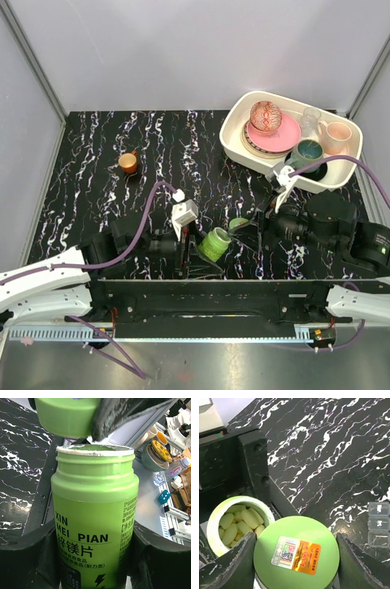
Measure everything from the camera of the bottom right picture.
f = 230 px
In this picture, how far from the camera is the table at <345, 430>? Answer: ~54 centimetres.
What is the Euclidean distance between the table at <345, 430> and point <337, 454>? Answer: ~6 centimetres.
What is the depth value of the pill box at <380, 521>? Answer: ~44 centimetres.
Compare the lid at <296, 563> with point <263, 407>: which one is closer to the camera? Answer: The lid at <296, 563>.
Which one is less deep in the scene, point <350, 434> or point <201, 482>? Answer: Point <201, 482>.
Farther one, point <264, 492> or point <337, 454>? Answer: Point <337, 454>.
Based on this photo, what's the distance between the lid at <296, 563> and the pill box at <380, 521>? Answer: ~36 centimetres.
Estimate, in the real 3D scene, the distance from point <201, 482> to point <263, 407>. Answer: ~53 centimetres.
